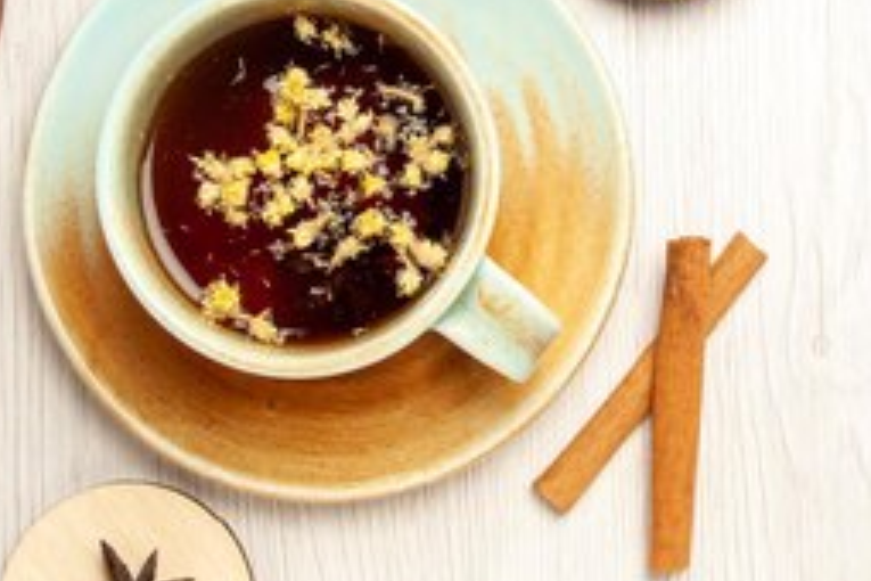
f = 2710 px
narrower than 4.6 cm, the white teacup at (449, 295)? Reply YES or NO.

NO

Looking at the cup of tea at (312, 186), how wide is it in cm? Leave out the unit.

9.4

